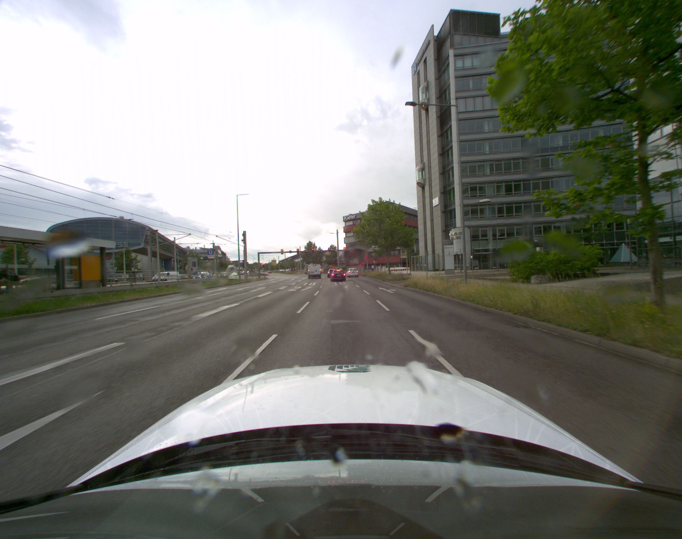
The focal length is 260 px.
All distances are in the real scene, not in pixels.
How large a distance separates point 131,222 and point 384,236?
80493 mm

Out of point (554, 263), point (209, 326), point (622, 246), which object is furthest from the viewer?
point (622, 246)

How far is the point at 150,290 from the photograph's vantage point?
55.9 ft

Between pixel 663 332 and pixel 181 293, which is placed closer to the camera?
pixel 663 332

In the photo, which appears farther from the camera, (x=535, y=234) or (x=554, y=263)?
(x=535, y=234)

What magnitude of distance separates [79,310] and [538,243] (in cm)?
4554

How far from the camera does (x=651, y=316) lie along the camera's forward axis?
4907 millimetres

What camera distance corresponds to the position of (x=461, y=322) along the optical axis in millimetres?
6962

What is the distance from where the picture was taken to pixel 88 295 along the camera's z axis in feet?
44.2

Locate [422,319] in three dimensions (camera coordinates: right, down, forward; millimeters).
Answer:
(2216, 1486, 7406)

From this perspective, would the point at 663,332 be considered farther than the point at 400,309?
No

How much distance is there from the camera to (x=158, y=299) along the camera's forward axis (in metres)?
14.4

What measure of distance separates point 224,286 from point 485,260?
4470 cm

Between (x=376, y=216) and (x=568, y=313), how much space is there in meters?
27.8

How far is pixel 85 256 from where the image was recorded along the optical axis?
549 inches

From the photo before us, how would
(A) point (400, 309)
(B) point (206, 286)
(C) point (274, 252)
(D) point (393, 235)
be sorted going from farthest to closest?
(C) point (274, 252)
(D) point (393, 235)
(B) point (206, 286)
(A) point (400, 309)

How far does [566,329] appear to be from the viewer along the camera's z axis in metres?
5.66

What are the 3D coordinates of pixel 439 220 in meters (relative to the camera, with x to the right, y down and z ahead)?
(16.53, -8.16, 44.85)

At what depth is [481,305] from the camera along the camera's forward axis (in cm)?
934

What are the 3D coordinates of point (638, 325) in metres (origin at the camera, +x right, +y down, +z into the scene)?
(5.63, 1.09, 4.91)

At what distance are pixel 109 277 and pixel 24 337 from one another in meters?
11.0

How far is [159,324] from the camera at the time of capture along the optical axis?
7423mm

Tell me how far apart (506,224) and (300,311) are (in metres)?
42.4
